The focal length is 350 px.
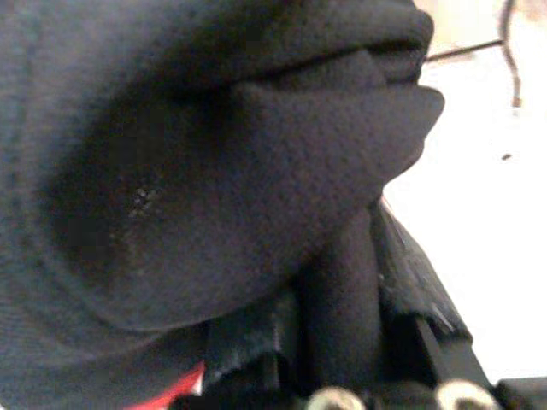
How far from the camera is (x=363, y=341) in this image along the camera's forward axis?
0.053 metres

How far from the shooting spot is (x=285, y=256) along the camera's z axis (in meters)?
0.052

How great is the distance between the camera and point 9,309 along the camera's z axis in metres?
0.055

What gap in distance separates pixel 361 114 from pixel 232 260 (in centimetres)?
3.0

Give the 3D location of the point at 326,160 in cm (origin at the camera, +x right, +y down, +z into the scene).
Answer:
(0.8, -0.6, 5.1)

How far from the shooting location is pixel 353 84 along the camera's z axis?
54mm

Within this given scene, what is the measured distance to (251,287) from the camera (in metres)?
0.052

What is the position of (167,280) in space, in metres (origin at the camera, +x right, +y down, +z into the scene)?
(-0.016, 0.011, 0.051)

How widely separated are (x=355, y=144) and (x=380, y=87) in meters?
0.011

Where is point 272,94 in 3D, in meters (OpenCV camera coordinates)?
(0.000, -0.016, 0.051)

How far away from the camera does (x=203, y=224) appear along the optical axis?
0.051 metres

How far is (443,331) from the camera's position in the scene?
0.056 m

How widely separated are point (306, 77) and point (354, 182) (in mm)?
18

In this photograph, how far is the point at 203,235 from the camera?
0.166 ft

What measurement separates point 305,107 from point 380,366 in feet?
0.140

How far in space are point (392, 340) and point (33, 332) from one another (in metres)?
0.060

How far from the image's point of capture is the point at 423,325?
0.177 feet
